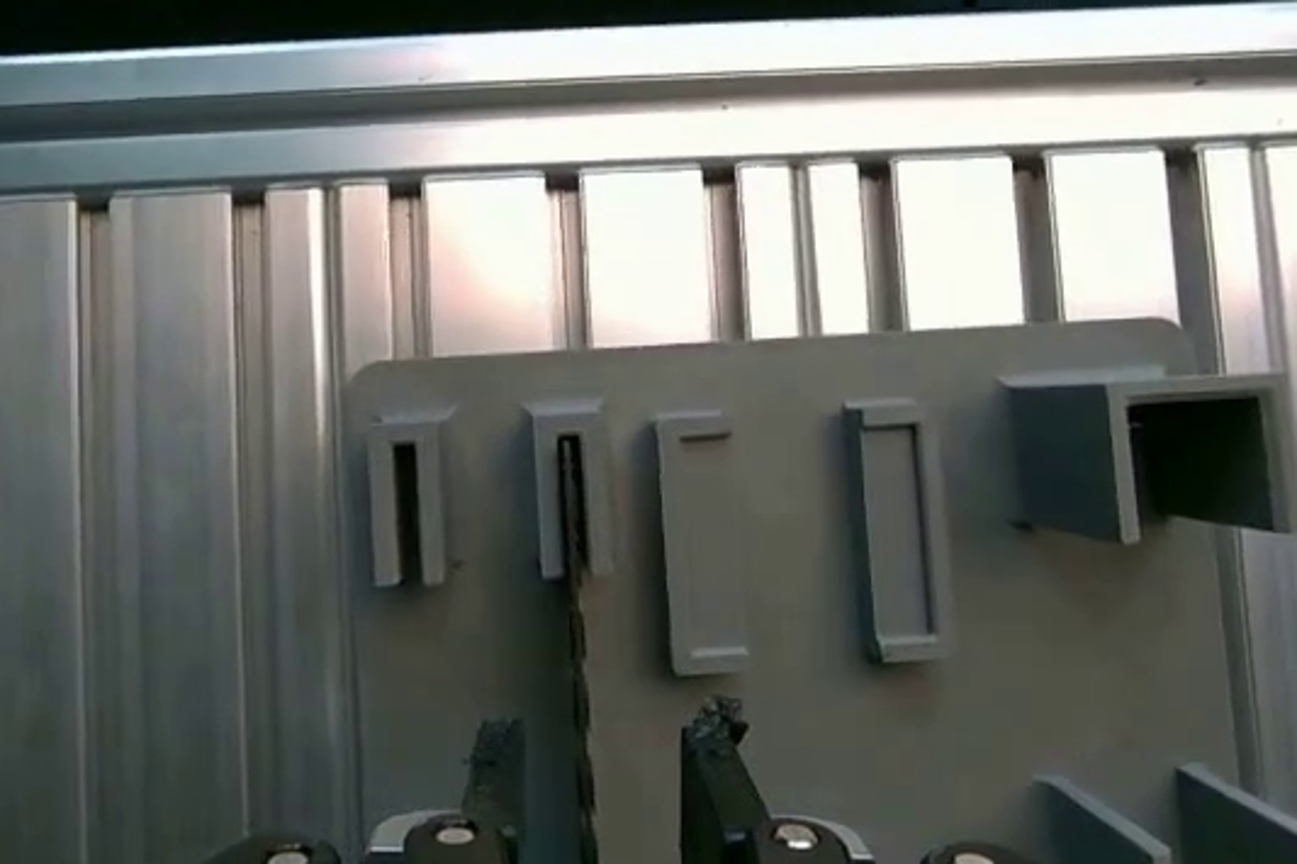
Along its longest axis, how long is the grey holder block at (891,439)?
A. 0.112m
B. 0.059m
B
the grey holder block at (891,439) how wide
0.020m
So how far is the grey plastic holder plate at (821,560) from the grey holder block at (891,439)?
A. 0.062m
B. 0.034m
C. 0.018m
B
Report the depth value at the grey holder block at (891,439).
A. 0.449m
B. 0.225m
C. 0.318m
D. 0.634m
B
